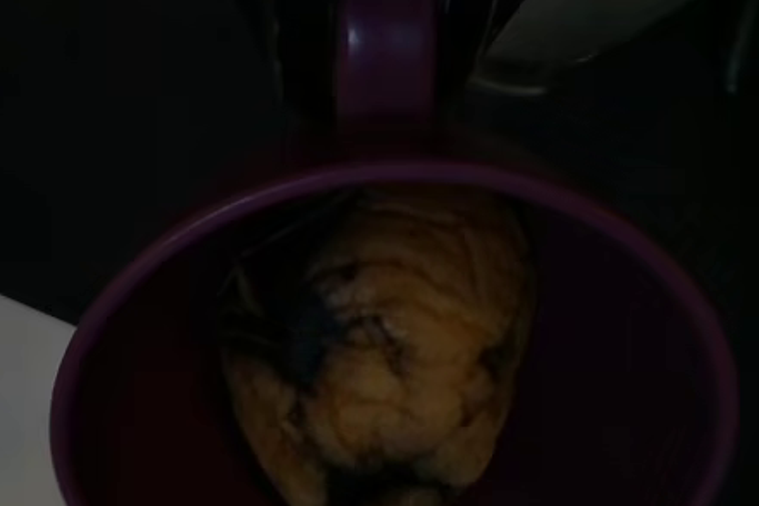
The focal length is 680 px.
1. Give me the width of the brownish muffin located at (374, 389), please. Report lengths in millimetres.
Looks like 53 mm.
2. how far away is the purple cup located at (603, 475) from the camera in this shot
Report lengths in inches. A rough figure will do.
About 4 in from the camera.
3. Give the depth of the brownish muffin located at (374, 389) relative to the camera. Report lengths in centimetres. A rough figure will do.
Estimated at 10 cm.
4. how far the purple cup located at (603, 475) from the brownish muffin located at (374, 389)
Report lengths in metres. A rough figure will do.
Straight line: 0.05 m.
